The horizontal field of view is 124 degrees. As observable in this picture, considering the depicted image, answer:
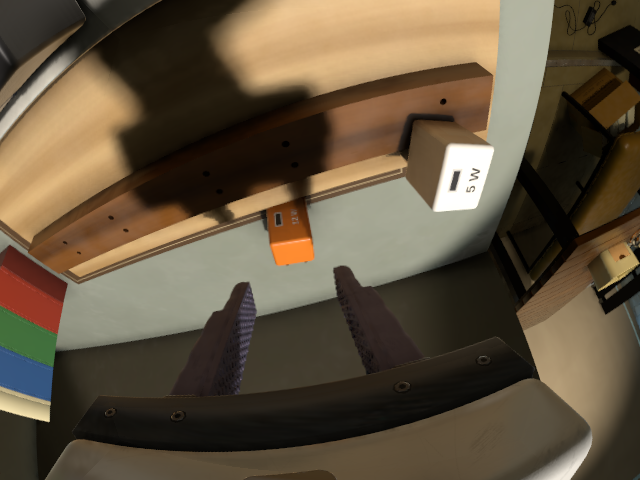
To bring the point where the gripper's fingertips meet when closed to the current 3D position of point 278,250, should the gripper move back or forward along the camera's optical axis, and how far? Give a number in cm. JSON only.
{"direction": "forward", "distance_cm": 4.0}

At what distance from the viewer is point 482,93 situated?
0.534 feet

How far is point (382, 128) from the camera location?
18.1 cm

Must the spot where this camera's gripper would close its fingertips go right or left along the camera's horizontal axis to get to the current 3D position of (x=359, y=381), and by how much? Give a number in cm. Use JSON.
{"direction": "right", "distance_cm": 2.8}

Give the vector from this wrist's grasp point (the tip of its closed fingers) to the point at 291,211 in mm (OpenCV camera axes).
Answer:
(-7, -60, 51)

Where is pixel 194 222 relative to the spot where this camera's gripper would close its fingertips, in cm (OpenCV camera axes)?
(-9.7, -5.1, 5.0)

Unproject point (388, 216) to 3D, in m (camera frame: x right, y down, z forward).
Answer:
(0.075, -0.026, 0.317)

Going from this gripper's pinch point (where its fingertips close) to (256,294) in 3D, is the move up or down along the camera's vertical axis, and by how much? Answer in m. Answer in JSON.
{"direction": "down", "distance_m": 0.044}

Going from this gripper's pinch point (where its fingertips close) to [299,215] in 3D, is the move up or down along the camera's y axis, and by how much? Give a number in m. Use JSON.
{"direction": "up", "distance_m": 0.056}

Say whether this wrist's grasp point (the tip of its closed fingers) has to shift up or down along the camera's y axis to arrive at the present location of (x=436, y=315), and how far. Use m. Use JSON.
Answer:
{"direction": "down", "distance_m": 0.078}

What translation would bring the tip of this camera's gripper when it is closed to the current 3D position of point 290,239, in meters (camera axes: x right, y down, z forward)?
(-0.006, -0.035, 0.034)

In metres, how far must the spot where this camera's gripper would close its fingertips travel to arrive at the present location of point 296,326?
0.274

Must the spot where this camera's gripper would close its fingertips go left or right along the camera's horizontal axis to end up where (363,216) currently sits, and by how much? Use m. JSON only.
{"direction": "right", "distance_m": 0.064}

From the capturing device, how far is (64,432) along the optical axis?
0.422m

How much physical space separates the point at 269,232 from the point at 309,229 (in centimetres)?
3.4

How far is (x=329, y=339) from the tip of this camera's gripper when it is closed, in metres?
0.258

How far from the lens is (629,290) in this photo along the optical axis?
1.172m

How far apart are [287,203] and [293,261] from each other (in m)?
0.052

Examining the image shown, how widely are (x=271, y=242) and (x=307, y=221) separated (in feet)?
0.117

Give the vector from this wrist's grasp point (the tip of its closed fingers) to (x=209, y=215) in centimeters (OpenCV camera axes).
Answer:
(-8.0, -5.7, 4.6)
